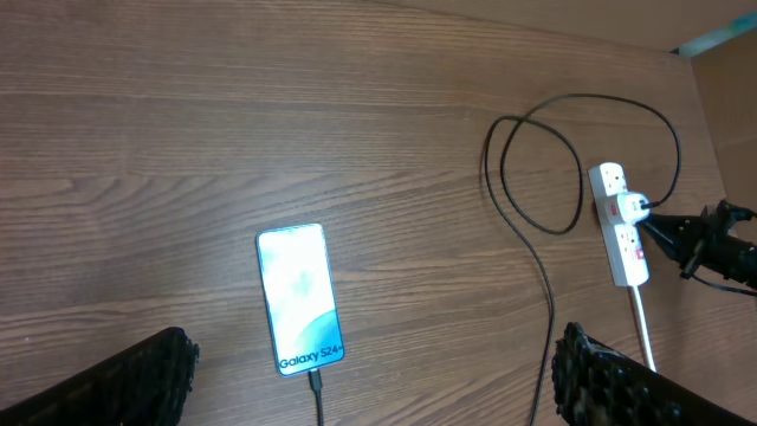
(1) how much further does the gripper need to advance to be level with the phone
A. 15.4 centimetres
B. 28.8 centimetres
Solution: B
(2) How much left-right adjustment before the fingers are lined up with the phone?
A. left 9.3 centimetres
B. right 9.3 centimetres
Solution: A
